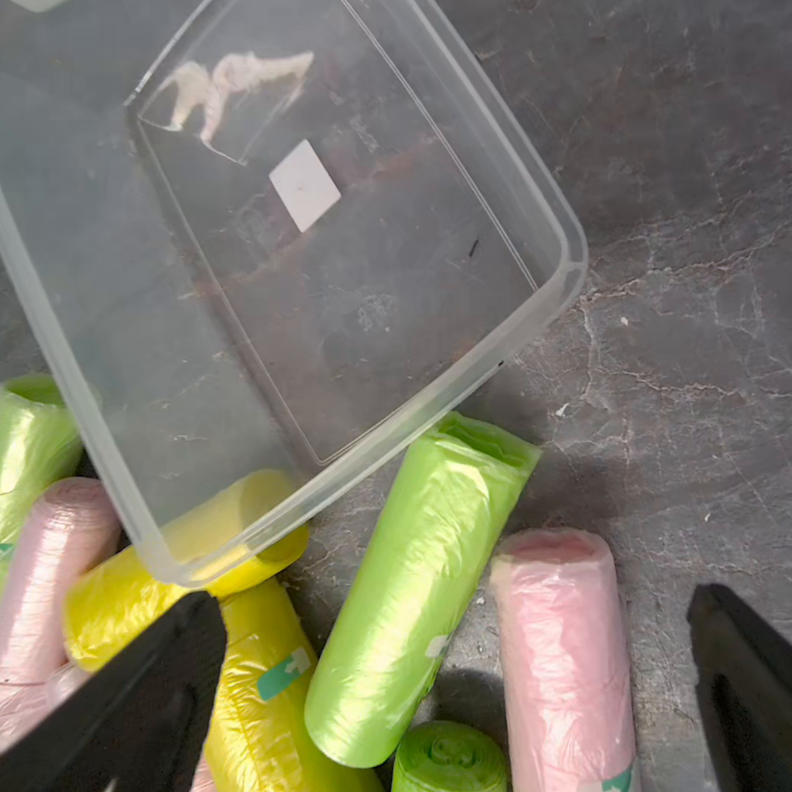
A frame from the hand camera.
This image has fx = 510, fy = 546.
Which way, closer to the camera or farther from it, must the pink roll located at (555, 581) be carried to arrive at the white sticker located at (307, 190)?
farther
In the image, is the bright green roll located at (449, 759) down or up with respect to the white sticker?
down
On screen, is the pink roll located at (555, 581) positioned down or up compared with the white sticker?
down
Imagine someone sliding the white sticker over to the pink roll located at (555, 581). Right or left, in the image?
right
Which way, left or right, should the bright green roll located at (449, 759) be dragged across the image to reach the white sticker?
left
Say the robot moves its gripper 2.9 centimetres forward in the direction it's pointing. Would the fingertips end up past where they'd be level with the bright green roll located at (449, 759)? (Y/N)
N
